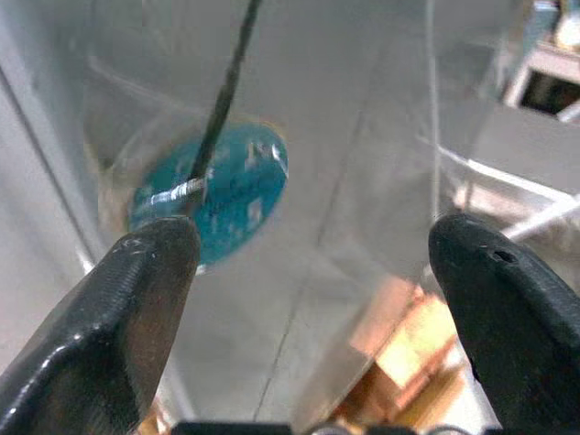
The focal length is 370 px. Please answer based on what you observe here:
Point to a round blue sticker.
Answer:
[215, 194]

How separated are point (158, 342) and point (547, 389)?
0.07 metres

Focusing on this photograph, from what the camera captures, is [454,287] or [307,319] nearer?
[454,287]

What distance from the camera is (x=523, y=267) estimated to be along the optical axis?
70 mm

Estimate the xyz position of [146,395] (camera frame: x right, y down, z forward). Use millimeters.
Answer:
(-28, 35, 73)

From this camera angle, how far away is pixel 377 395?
720mm

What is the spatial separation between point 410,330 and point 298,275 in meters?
0.56

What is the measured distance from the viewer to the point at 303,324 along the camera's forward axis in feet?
1.03

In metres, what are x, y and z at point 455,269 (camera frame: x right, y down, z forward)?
(0.040, 0.013, 0.089)

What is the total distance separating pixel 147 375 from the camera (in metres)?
0.07

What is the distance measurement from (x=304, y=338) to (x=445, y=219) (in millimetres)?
250

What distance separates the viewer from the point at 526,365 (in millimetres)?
64

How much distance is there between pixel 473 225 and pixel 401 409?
0.76 meters

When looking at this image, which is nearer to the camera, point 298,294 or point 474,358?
point 474,358

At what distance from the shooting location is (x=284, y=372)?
325 mm

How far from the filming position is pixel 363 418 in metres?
0.77

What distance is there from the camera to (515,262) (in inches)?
2.85

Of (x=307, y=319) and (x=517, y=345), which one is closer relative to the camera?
(x=517, y=345)
